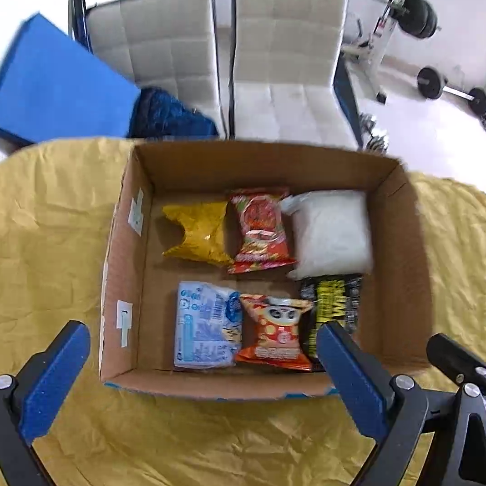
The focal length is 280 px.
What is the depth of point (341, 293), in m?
0.30
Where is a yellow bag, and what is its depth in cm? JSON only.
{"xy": [203, 243], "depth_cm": 30.7}
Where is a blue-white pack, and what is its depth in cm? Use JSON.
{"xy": [208, 311], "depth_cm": 29.7}
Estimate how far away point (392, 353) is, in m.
0.27
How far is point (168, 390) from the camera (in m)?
0.21
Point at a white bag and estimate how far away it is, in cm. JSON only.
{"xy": [330, 220], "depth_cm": 29.6}
